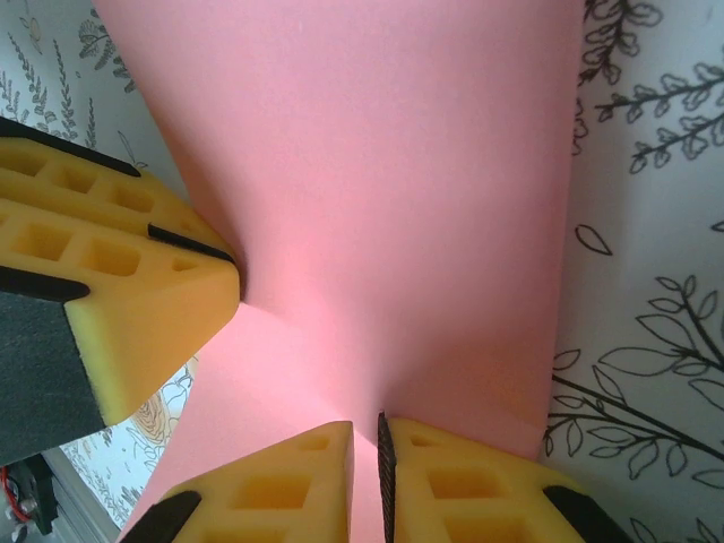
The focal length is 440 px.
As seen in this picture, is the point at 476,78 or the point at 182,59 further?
the point at 182,59

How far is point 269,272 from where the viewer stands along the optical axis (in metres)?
0.105

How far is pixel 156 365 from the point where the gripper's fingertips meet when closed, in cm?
4.9

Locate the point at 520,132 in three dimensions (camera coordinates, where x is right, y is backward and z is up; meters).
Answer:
(0.022, -0.061, 0.019)

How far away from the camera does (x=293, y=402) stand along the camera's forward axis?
0.113 meters

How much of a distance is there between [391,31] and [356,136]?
0.018 meters

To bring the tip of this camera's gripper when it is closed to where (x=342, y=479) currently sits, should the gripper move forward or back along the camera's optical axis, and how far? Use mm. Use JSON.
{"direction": "back", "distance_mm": 27}

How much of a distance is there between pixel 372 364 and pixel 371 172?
0.127 ft

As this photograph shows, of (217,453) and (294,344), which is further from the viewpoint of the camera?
(217,453)

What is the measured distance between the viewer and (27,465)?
0.321 metres

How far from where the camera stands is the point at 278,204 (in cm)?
9.6

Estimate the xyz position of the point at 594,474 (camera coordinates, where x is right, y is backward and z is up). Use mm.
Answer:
(36, -68, -32)

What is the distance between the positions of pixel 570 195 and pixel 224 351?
10.1 cm

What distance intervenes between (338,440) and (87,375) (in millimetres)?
51

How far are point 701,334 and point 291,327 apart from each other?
7.8 cm

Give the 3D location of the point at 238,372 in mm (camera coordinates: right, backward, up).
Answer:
(-36, -126, -29)

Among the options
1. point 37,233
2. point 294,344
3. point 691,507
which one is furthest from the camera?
point 294,344

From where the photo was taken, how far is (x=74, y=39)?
0.459ft

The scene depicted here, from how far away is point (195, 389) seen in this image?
0.144m

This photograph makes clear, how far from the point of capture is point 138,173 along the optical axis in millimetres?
116

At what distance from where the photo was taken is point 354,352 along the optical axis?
93mm

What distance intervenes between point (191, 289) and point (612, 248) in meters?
0.081

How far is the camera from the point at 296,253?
0.317ft

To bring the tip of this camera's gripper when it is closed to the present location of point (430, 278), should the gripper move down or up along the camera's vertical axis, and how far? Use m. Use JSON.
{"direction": "up", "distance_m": 0.034}

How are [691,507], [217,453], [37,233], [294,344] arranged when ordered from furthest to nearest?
[217,453], [294,344], [37,233], [691,507]

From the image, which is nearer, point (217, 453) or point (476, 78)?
point (476, 78)

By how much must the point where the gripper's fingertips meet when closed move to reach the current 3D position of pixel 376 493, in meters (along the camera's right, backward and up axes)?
(0.001, -0.008, -0.016)
